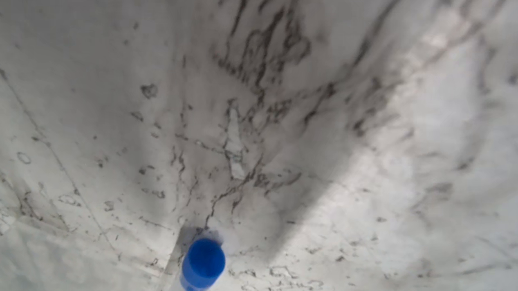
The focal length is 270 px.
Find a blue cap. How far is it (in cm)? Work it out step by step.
Location: (205, 258)
Endpoints: (184, 257), (218, 276)
Apparent span = √((218 - 184)² + (276 - 257)²) = 39 px
True span ≈ 1.4 cm
Depth = focal length · true span / apparent span = 270 · 1.4 / 39 = 9.7 cm
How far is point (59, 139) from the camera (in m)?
0.092
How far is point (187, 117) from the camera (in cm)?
7.4
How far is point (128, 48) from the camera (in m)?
0.066
